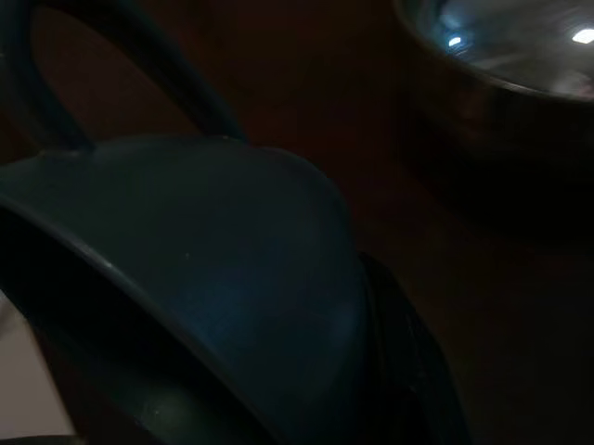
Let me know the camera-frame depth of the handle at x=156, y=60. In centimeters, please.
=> It's 7 cm away.
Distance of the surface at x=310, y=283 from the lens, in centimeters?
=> Roughly 6 cm.
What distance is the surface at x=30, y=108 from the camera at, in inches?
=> 2 in or so.
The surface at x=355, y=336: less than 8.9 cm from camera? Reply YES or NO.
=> YES
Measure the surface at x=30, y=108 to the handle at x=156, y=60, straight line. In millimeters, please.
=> Roughly 25 mm in a straight line.
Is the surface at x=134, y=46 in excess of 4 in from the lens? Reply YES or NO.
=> NO
